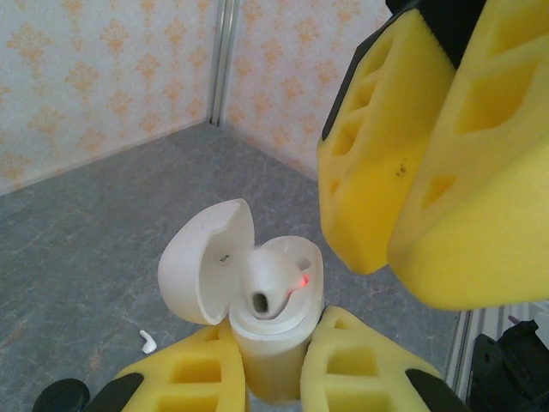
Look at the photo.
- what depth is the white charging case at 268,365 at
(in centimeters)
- Close to 7 centimeters.
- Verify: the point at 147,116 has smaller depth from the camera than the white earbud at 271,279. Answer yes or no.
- No
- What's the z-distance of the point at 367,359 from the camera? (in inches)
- 3 inches.
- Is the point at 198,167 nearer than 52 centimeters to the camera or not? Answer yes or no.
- No
